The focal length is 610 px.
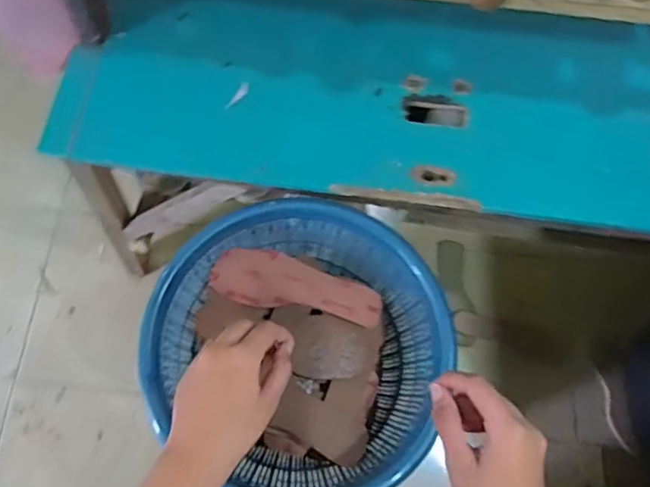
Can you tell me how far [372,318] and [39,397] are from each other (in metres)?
0.876

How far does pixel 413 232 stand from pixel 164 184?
61.5 cm

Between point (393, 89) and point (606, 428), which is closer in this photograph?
point (393, 89)

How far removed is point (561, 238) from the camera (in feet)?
4.304

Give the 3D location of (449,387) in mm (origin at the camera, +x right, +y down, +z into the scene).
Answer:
(90, 105, 456)

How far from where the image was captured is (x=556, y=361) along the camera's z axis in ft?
4.406

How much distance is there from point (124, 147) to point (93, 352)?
2.159ft

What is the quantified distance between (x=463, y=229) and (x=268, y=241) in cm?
68.9

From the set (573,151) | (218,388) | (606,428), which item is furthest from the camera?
(606,428)

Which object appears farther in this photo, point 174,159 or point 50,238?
point 50,238

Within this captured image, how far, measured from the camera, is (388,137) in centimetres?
88.9

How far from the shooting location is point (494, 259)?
4.670 ft

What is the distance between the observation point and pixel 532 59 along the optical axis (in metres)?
0.842

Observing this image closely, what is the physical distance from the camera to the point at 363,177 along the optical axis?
0.902 metres

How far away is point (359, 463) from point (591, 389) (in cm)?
75.1

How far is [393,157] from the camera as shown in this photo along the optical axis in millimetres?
891

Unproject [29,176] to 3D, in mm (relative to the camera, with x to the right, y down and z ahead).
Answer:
(-774, -177, 1527)

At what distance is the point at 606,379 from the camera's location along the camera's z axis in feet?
4.383

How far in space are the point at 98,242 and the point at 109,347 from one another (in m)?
0.250

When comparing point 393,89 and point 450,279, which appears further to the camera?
point 450,279

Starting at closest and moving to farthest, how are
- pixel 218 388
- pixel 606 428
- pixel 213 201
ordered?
pixel 218 388 → pixel 213 201 → pixel 606 428

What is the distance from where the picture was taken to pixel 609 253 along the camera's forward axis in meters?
1.255

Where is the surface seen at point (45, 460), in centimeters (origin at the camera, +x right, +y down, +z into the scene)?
(-59.7, 46.0, 126.9)
